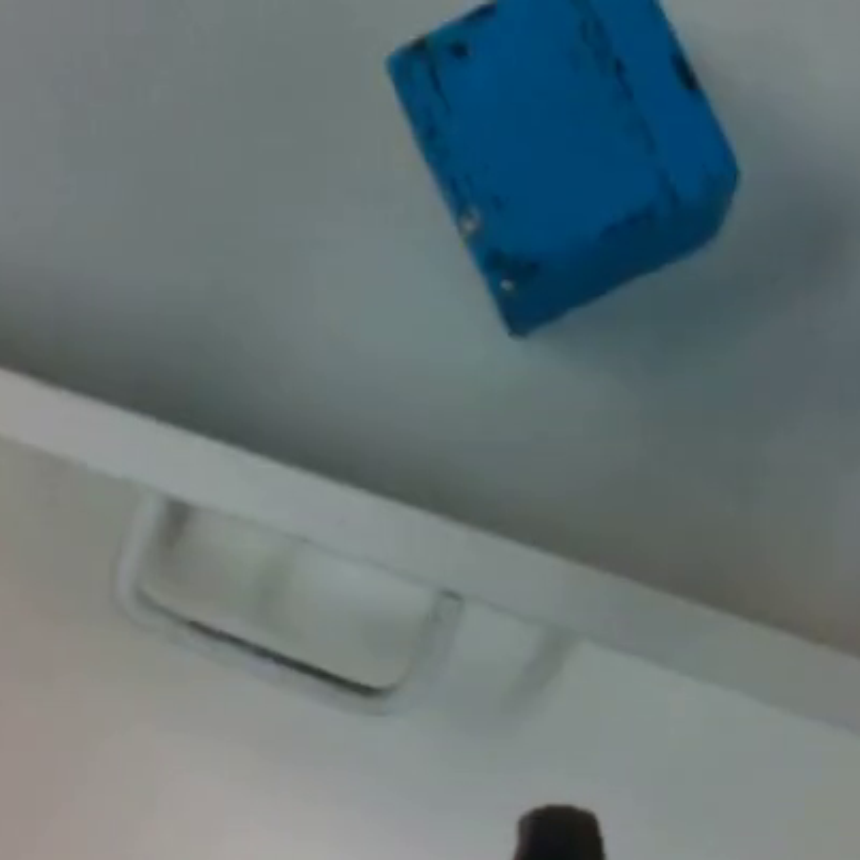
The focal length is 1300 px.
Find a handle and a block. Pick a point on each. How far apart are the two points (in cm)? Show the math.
Handle: pixel (267, 656), depth ≈ 27.7 cm
Block: pixel (562, 156), depth ≈ 23.6 cm
Gap in the image plane ≈ 11.2 cm
Depth gap = 27.7 − 23.6 = 4.1 cm
Straight-line distance = √(gap in the image plane² + depth gap²) = √(11.2² + 4.1²) = 11.9 cm
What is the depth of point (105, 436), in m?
0.23
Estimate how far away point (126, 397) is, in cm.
28.8
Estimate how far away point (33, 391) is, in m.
0.23
